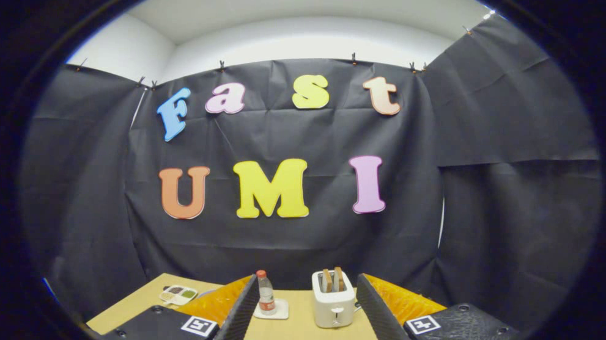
farther from camera: the spot at (x=383, y=226) than the bottle near (x=265, y=293)? Reply YES or NO.
YES

More than 47 cm between the camera and the spot at (x=268, y=117)? Reply YES or NO.
YES

If I'm looking through this camera, how far away is the spot at (x=360, y=173) (cm)?
Roughly 89.2 cm

From the camera's point of view, how much farther is the spot at (x=200, y=196) than the spot at (x=287, y=305) (cm)?
Roughly 30.8 cm

Between the spot at (x=268, y=117) and the bottle near (x=265, y=293), what's the distance (cm)?
Roughly 88.8 cm

